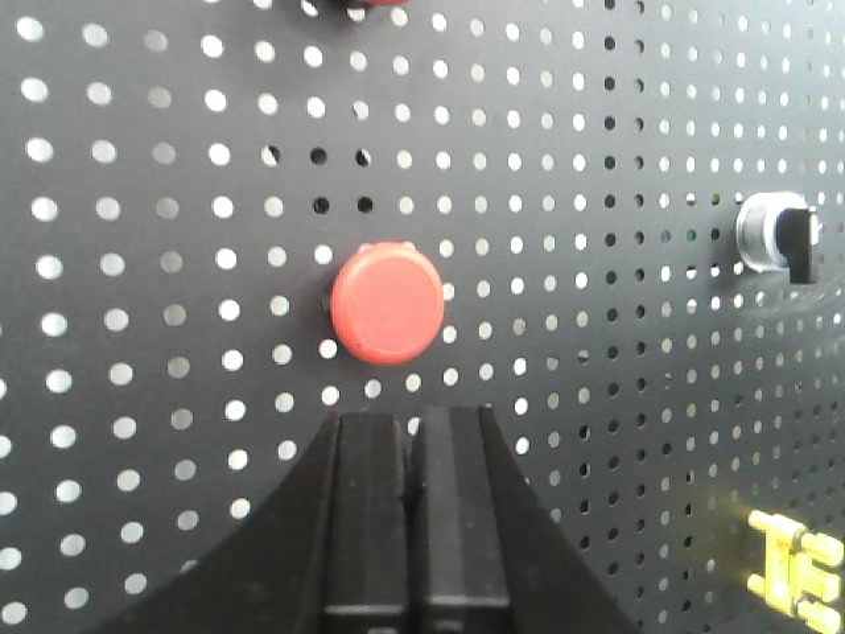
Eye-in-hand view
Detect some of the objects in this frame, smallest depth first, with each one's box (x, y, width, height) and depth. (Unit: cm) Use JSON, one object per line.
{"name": "red round button", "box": [331, 243, 113, 122], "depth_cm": 21.2}
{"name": "black perforated panel", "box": [0, 0, 845, 634], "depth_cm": 28.1}
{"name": "yellow plastic part", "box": [747, 510, 98, 124], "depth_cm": 29.8}
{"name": "silver black knob", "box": [737, 192, 83, 92], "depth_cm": 30.0}

